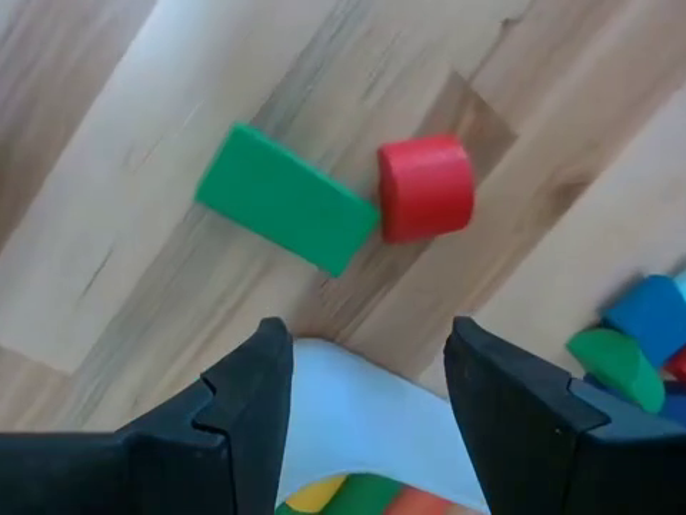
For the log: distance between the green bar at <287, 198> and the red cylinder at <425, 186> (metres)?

0.048 metres

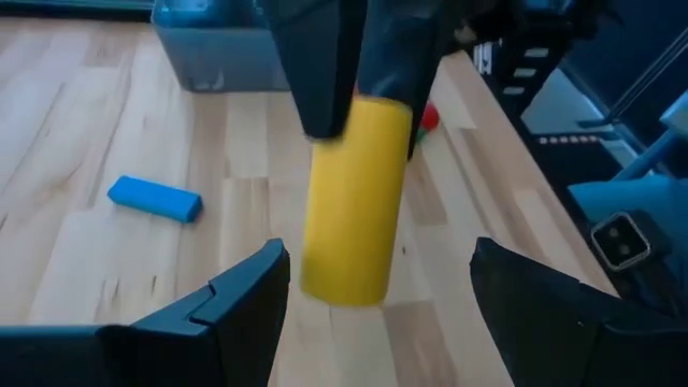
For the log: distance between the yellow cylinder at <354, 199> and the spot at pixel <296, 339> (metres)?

0.201 metres

